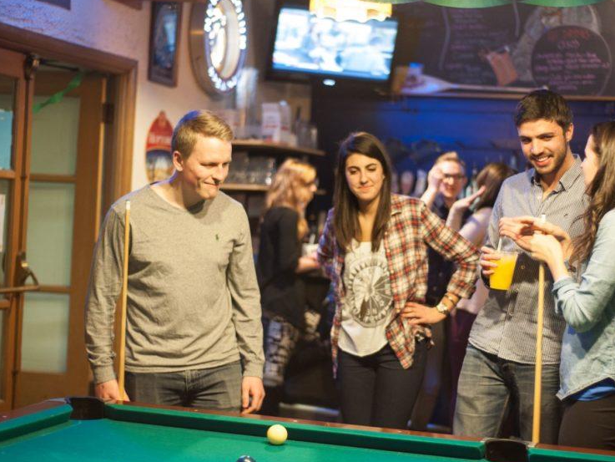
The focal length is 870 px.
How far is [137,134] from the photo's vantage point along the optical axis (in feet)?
18.4

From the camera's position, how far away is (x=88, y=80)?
5445mm

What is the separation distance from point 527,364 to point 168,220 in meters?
1.31

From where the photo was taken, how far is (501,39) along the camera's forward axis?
7.06 m

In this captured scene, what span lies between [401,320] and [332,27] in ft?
13.7

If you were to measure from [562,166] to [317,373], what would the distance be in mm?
3175

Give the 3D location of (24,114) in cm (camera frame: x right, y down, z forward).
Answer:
(-151, -62, 470)

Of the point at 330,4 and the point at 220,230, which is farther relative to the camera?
the point at 330,4

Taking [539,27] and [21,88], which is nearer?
[21,88]

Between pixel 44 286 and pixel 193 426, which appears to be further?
pixel 44 286

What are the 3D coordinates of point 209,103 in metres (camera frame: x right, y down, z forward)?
(-0.74, -0.97, 6.59)

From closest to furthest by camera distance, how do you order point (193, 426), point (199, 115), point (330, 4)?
1. point (193, 426)
2. point (199, 115)
3. point (330, 4)

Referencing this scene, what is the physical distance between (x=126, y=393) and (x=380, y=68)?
446 centimetres

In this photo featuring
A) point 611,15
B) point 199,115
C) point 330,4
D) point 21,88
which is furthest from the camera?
point 611,15

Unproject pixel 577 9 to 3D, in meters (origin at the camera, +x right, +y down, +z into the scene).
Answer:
(2.16, -1.77, 6.85)

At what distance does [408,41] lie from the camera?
23.2 feet

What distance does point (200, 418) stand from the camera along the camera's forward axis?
2.52 meters

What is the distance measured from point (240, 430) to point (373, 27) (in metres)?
4.96

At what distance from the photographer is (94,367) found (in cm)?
296

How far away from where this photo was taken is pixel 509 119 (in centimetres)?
732

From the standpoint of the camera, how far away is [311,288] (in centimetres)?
572

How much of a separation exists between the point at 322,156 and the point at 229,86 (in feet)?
4.87

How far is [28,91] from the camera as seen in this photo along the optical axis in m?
4.71
